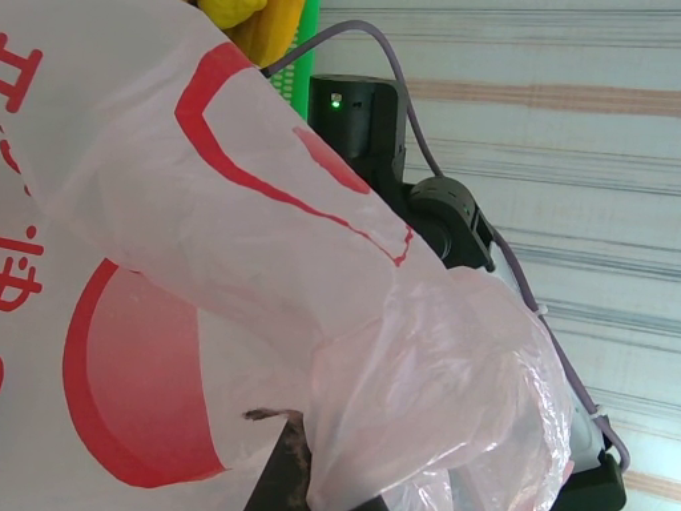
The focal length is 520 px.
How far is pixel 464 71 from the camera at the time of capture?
78.6 cm

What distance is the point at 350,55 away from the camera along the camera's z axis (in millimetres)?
828

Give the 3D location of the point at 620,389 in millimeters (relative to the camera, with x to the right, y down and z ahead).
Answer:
(396, 190, 758)

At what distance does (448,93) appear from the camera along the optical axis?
794mm

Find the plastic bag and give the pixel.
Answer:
(150,193)

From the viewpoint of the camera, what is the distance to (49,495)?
12.7 cm

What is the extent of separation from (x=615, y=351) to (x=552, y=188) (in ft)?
0.814

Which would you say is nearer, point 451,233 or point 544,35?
point 451,233

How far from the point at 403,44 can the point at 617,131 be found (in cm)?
33.1

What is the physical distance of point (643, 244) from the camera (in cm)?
73.9

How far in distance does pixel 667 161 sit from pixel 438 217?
531 mm

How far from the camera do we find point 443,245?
13.91 inches

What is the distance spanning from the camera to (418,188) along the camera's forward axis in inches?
14.89

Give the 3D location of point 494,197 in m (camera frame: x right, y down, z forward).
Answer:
(0.227, -0.086, 0.788)

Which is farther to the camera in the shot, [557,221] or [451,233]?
[557,221]

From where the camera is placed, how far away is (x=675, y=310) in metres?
0.733

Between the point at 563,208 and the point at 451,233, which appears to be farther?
the point at 563,208

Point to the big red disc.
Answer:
(137, 381)

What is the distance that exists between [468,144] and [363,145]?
1.548 ft
